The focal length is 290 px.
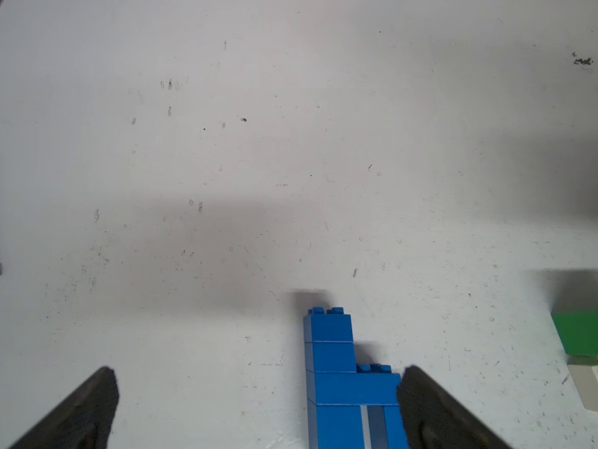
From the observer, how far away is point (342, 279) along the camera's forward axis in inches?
10.89

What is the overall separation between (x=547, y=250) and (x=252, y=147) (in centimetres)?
31.1

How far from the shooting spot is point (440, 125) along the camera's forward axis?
1.186ft

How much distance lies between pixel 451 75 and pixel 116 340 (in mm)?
466

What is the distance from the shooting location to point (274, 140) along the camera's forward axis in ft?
1.034

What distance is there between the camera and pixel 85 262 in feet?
0.774

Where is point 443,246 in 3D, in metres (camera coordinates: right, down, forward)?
(0.138, 0.019, 0.307)

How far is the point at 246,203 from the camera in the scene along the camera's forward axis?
0.284 meters

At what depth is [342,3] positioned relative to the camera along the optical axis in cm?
41.2

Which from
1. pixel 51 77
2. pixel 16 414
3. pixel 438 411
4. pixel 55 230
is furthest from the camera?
pixel 51 77

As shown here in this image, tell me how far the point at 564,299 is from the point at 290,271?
25.7 cm

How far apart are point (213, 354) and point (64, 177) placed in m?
0.219

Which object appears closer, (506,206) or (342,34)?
(506,206)

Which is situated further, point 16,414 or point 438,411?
point 16,414

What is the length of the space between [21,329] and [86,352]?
0.192ft

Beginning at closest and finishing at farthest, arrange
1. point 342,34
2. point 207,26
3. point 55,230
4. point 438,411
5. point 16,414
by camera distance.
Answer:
point 438,411
point 16,414
point 55,230
point 207,26
point 342,34

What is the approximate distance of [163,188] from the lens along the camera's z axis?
27.3cm

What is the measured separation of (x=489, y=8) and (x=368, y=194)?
1.184ft

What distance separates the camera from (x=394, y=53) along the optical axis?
393 mm

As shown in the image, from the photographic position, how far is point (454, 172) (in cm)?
34.1

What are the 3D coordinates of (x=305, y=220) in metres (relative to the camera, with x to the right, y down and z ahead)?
(0.004, -0.004, 0.290)

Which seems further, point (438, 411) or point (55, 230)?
point (55, 230)

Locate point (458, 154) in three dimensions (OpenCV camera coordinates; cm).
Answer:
(17.3, -7.4, 35.1)
